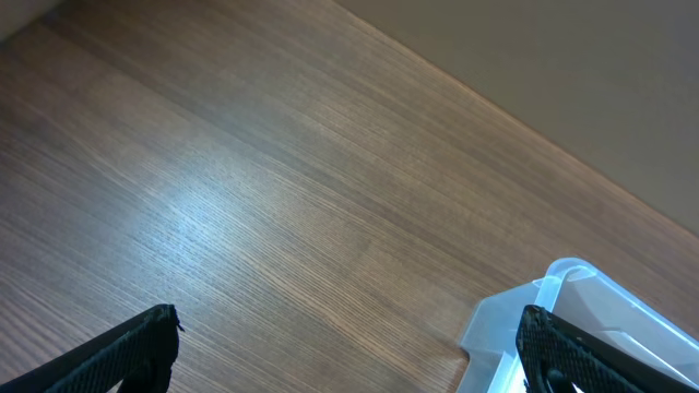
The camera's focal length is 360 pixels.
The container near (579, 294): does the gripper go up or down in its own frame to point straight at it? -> down
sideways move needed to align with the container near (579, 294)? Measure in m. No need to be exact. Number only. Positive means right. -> +0.20
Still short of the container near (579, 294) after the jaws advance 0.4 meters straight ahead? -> no
